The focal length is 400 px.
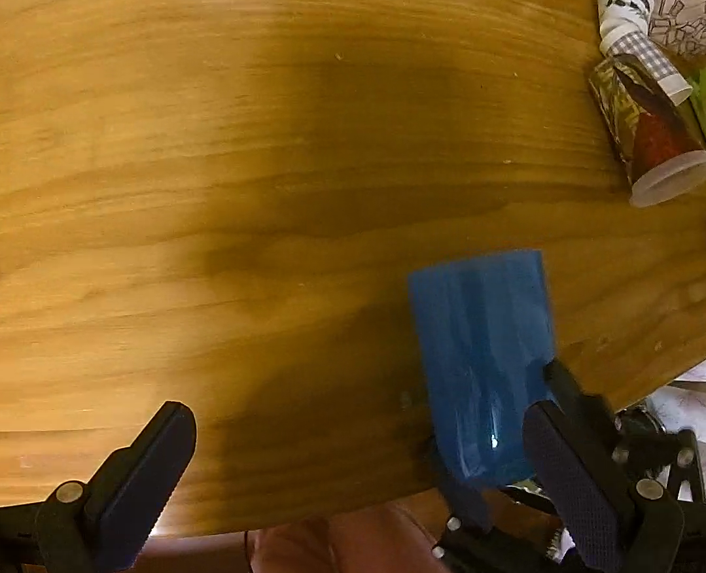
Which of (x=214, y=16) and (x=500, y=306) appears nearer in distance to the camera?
(x=500, y=306)

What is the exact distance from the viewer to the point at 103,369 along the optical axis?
0.520ft

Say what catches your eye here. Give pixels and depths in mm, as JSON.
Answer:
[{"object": "desk", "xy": [159, 180], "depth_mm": 176}, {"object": "cup", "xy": [479, 358], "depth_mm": 153}]

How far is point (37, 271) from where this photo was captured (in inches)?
6.05

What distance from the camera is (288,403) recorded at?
0.593ft

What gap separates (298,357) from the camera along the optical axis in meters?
0.18

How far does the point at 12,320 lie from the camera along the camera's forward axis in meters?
0.15

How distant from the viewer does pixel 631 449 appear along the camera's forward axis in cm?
11.7

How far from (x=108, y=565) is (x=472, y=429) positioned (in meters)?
0.14

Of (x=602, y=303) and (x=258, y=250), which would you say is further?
(x=602, y=303)

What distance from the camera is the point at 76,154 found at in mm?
165

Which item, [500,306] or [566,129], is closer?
[500,306]

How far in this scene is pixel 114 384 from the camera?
0.16m

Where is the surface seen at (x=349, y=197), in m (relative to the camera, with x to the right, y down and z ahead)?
(-0.002, -0.045, 0.201)

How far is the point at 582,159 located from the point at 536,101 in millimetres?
55

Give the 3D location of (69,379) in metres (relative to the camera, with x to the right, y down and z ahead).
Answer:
(-0.134, 0.043, 0.153)

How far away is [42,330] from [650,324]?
1.328ft

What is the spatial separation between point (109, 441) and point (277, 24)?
0.25m
